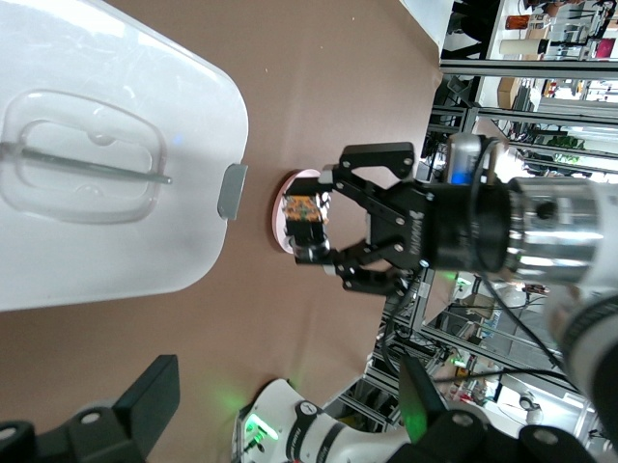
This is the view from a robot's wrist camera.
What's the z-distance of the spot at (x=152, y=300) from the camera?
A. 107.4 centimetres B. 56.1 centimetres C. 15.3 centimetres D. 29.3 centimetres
B
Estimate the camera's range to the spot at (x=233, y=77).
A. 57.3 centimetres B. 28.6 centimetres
A
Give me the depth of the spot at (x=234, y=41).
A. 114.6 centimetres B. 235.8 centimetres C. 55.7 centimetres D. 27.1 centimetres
C
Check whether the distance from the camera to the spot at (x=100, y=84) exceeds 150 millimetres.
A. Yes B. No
A
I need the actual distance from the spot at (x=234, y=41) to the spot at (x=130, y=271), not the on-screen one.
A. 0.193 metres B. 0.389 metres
B
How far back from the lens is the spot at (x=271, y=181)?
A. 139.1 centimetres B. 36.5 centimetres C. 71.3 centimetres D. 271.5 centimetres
C
